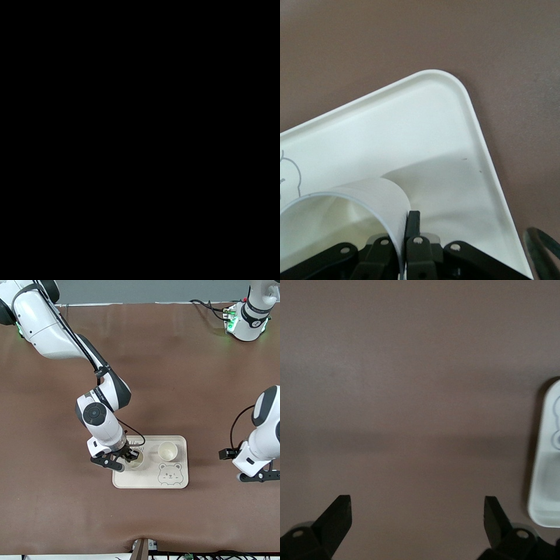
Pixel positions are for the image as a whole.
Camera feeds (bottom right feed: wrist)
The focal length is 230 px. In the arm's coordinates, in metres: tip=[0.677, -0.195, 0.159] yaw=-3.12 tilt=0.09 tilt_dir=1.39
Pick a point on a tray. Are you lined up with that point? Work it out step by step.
Tray: at (549, 455)
Going straight down, the gripper lands at: (426, 445)
Gap right in the picture ≈ 0.177 m
Gap up in the picture ≈ -0.016 m
Picture right, in the arm's axes = (cos(yaw), sin(yaw)) = (cos(-3.12), sin(-3.12)) = (-1.000, -0.022)
Picture up, in the arm's axes = (-sin(yaw), cos(yaw)) = (0.022, -1.000)
Move = gap right × picture right + gap up × picture up = 0.177 × (-1.000, -0.022) + (-0.016) × (0.022, -1.000) = (-0.177, 0.012) m
Goal = tip + move = (0.677, -0.195) + (-0.177, 0.012) = (0.500, -0.183) m
Length of the move = √((-0.177)² + 0.012²) = 0.177 m
Lined up (within 0.02 m)? 0.177 ≥ 0.02, so no
